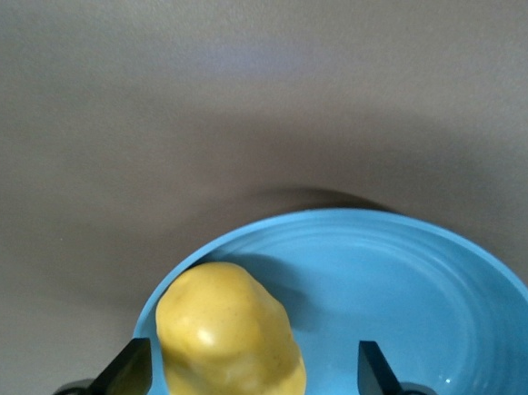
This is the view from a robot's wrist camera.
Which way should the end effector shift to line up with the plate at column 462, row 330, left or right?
Right
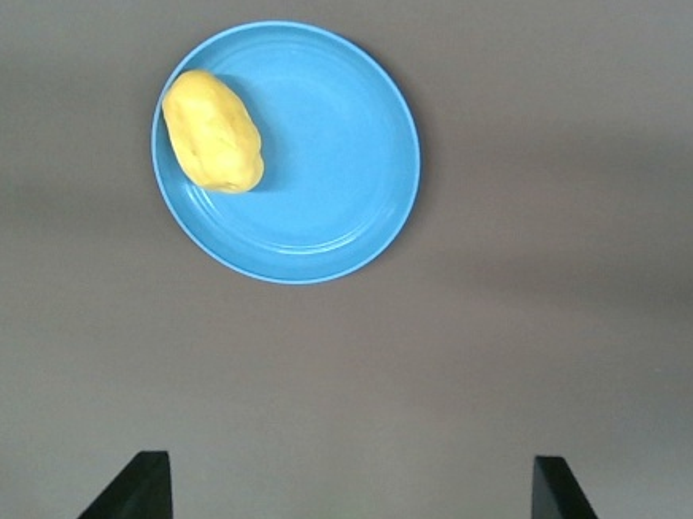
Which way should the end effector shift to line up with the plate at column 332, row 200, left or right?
Left
